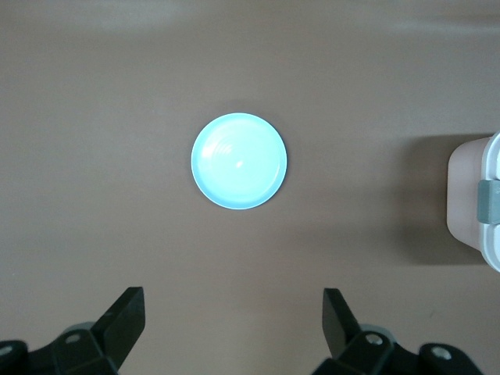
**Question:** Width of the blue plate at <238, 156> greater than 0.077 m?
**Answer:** Yes

